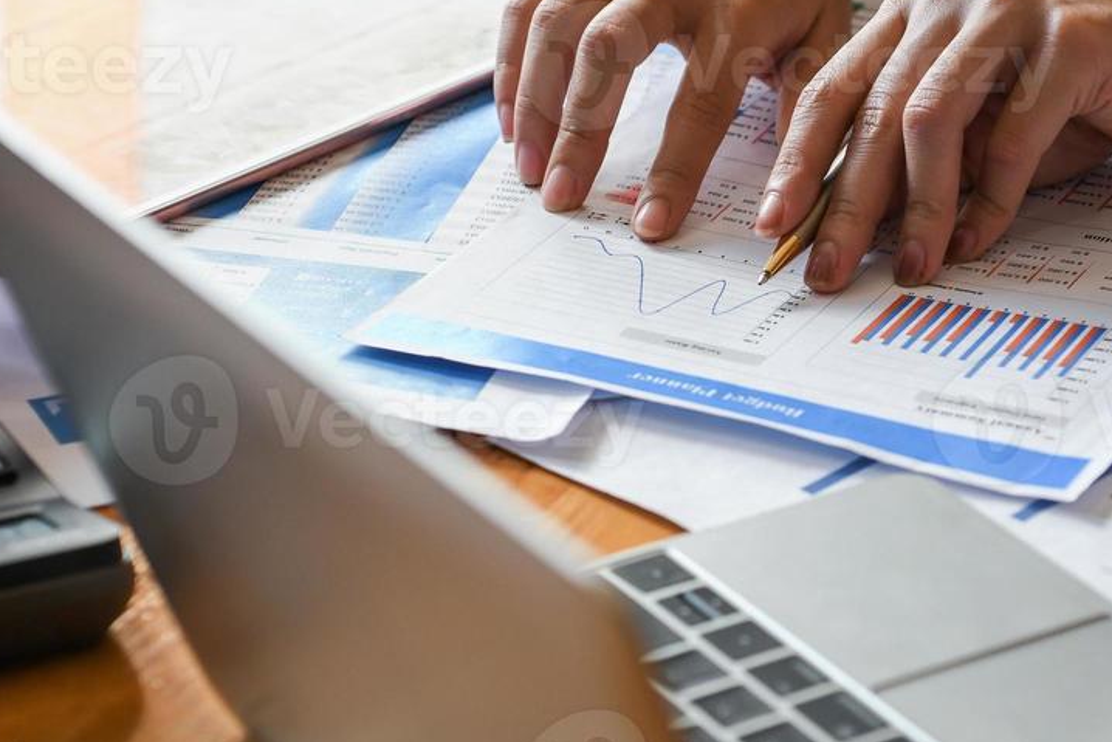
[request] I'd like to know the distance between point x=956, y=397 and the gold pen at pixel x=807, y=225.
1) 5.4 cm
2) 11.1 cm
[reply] 2)
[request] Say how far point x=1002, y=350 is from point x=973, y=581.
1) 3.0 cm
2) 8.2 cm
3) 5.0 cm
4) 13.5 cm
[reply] 4)
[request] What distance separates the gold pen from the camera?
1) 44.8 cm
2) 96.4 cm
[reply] 2)
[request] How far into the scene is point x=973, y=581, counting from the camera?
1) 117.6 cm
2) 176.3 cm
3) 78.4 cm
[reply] 3)
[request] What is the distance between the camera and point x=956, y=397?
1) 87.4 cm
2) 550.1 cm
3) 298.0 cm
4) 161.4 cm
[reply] 1)
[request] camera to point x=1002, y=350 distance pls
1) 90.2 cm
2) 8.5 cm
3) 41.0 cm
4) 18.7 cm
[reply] 1)
